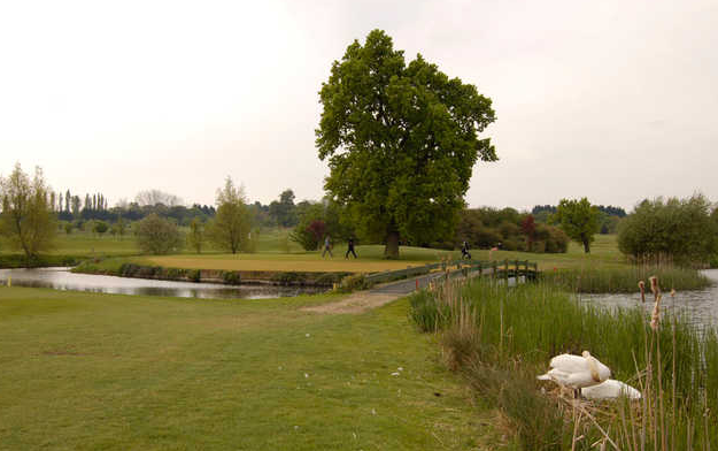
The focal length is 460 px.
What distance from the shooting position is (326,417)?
5.50 m

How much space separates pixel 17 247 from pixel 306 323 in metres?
53.7

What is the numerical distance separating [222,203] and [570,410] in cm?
5495

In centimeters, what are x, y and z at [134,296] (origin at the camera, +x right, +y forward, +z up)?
(-891, 1833, -281)

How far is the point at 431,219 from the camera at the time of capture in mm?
33197

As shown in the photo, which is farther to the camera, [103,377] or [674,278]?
[674,278]

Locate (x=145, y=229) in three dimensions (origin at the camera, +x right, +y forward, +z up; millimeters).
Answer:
(-27189, 58578, -493)

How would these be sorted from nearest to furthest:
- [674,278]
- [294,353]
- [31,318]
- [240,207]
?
[294,353]
[31,318]
[674,278]
[240,207]

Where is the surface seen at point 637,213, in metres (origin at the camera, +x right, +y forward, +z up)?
(23.76, 39.15, 1.04)

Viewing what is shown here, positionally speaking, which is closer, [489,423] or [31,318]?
[489,423]

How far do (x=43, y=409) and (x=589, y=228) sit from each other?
235 ft

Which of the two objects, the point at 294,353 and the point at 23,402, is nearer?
the point at 23,402

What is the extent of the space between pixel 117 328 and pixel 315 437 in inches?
303

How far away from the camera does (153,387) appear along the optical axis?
20.7 ft

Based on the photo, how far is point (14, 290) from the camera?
19.6m

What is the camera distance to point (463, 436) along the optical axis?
204 inches

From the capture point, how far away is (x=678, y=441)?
382 cm

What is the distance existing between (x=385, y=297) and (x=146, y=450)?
44.5 feet

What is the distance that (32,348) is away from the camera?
8.43 m

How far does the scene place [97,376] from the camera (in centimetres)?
673

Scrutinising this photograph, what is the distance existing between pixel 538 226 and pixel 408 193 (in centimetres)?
3787

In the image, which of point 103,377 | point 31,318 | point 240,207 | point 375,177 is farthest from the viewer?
point 240,207

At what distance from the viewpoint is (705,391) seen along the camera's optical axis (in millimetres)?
5987
